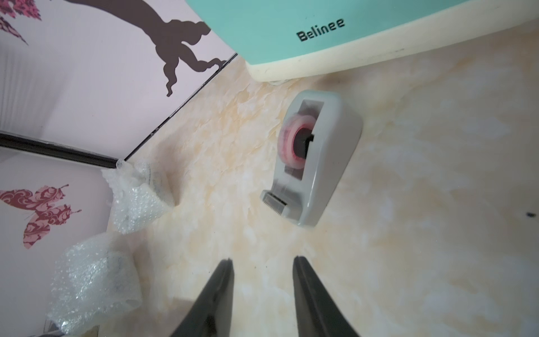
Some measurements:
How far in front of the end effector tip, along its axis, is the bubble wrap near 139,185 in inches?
Roughly 8.3 inches ahead of the tips.
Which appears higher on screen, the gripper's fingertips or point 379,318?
In the picture, the gripper's fingertips appear higher than point 379,318.
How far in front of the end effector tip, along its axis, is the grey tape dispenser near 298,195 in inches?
Roughly 3.3 inches ahead of the tips.
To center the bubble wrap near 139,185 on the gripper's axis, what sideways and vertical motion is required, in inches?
It's 8.5 inches left and 3.6 inches down in the gripper's frame.
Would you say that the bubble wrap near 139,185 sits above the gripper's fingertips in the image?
Yes.
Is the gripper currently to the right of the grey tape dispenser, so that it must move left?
No.
